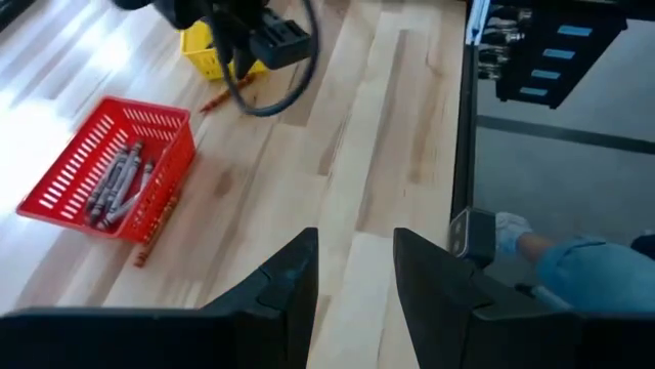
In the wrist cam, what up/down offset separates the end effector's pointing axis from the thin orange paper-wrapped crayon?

1.8cm up relative to the gripper axis.

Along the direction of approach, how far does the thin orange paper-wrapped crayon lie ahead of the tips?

36.2cm forward.

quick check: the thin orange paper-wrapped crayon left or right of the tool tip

That's left.

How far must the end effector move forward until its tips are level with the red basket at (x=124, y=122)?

30.4cm from the fingertips.

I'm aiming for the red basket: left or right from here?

Left!

